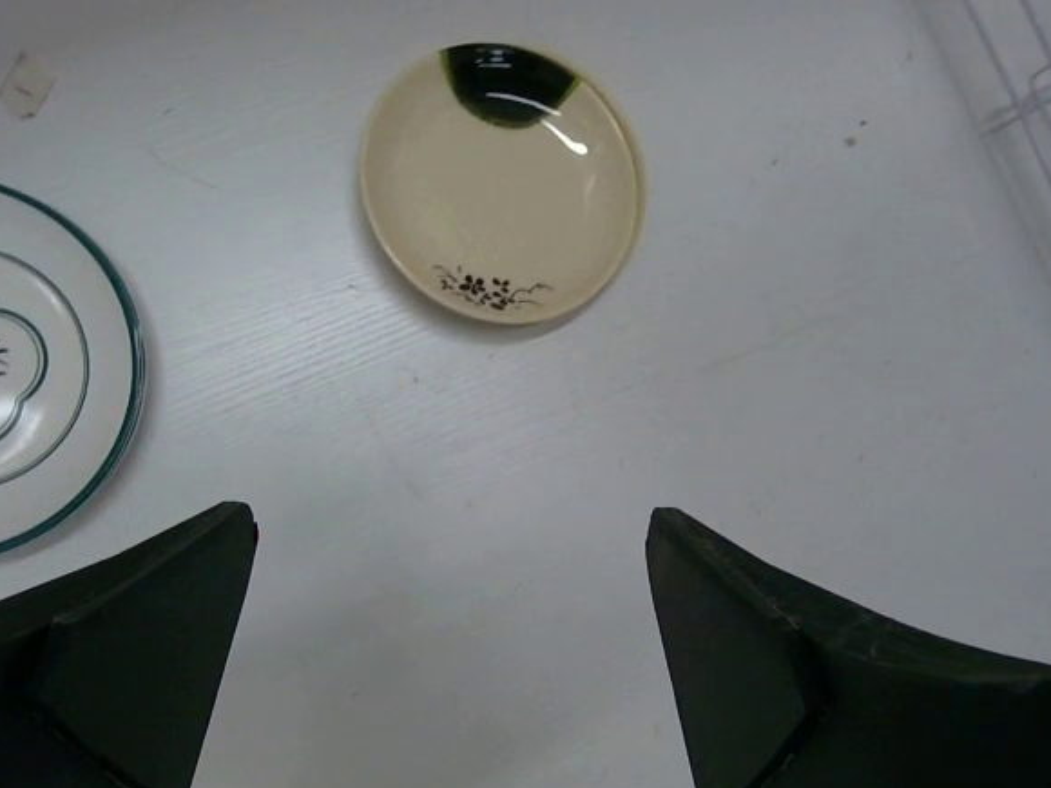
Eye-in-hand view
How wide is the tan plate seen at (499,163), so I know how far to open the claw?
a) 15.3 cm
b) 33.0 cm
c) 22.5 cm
a
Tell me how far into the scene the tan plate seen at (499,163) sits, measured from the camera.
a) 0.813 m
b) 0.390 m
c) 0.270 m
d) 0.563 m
b
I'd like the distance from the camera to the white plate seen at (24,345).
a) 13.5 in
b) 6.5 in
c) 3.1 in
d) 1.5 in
a
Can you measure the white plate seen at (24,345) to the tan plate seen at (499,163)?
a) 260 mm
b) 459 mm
a
